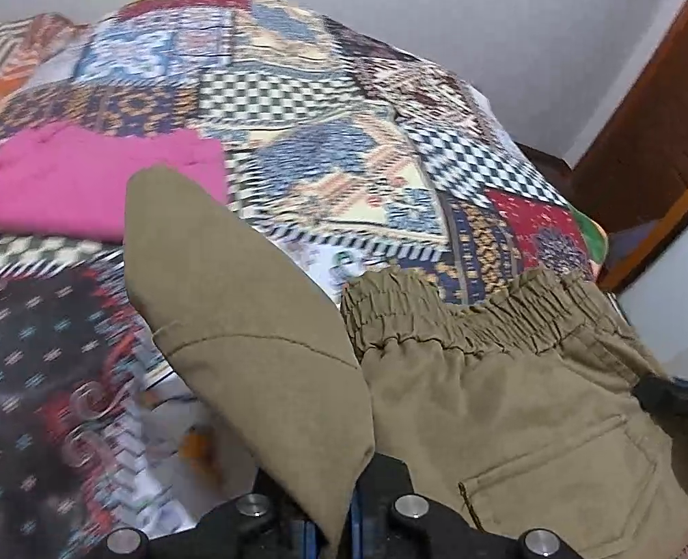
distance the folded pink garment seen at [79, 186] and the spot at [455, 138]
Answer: 16.5 in
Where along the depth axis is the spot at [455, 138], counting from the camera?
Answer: 19.4 in
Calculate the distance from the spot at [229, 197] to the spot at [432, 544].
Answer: 13.8 in
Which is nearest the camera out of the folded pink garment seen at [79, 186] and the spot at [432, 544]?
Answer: The spot at [432, 544]
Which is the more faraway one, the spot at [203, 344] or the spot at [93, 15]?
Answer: The spot at [93, 15]
